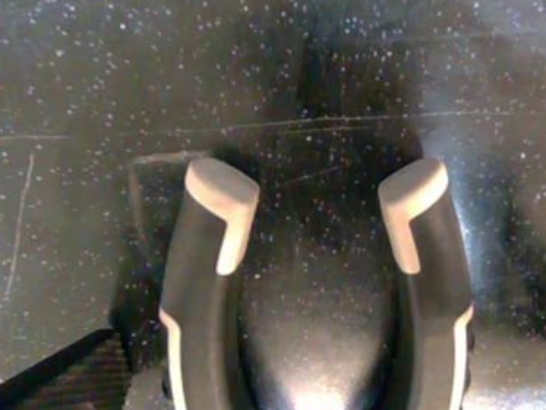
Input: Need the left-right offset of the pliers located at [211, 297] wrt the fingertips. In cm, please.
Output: 2cm left
